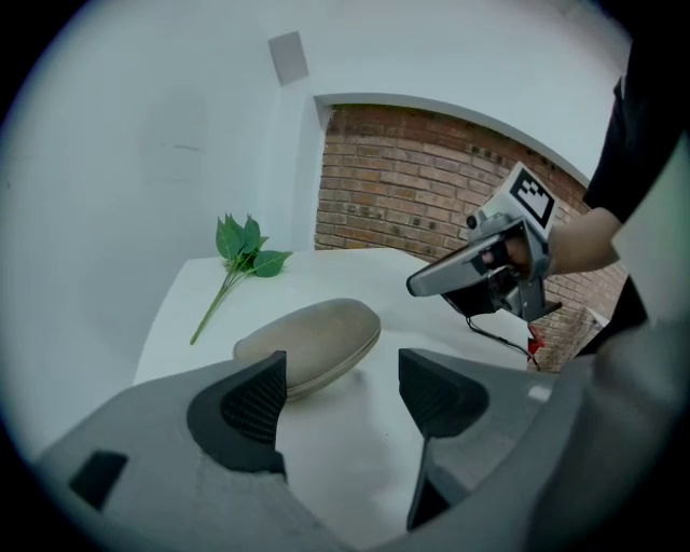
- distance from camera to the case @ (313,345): 5 in
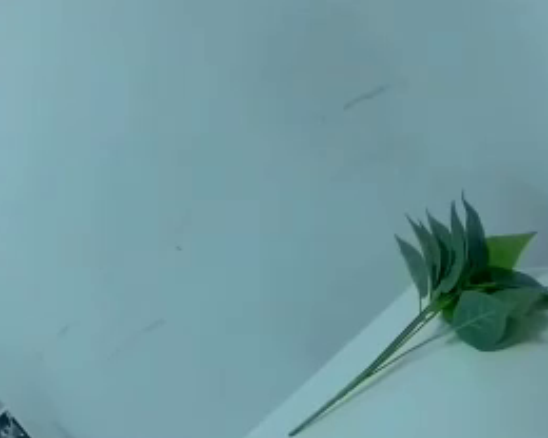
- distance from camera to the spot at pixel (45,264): 35 in
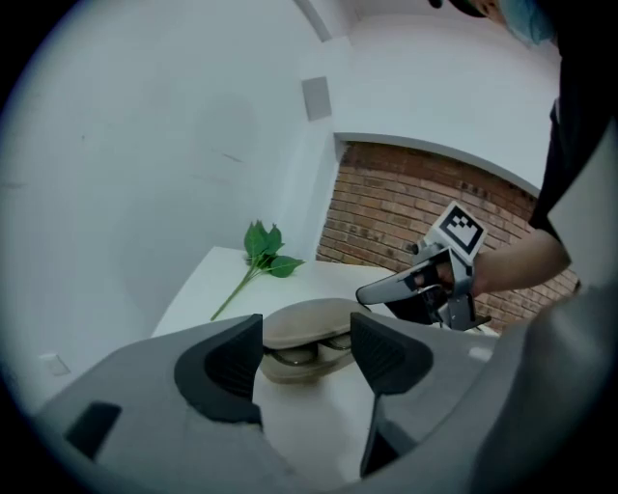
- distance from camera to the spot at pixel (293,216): 30 in
